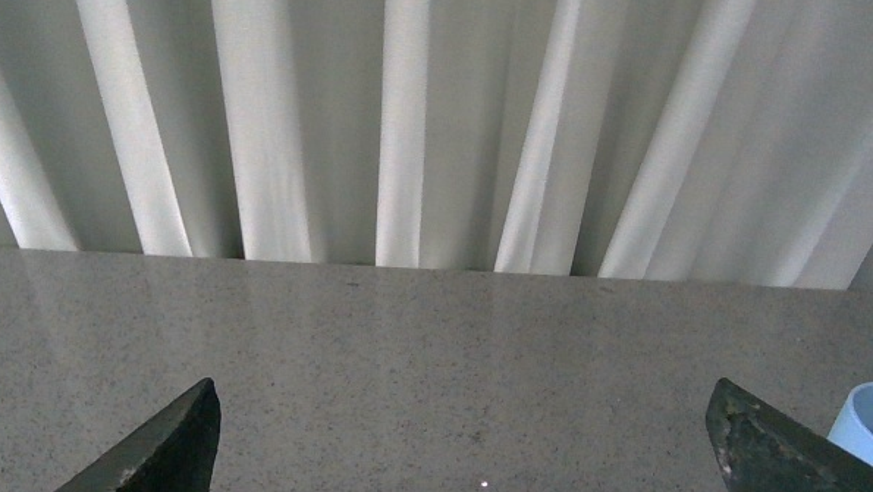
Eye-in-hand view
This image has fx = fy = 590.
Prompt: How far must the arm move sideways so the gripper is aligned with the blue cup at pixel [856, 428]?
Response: right: 25.3 cm

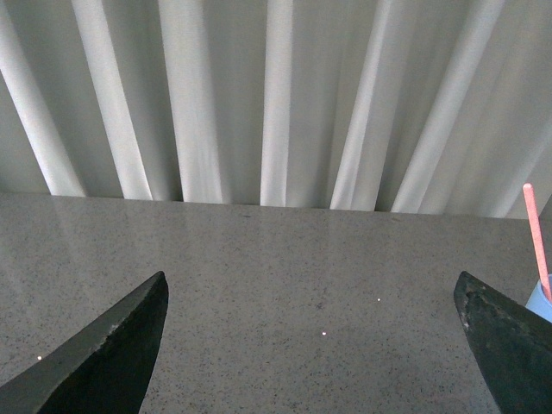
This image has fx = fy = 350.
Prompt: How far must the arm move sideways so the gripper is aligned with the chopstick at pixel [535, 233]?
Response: right: 22.1 cm

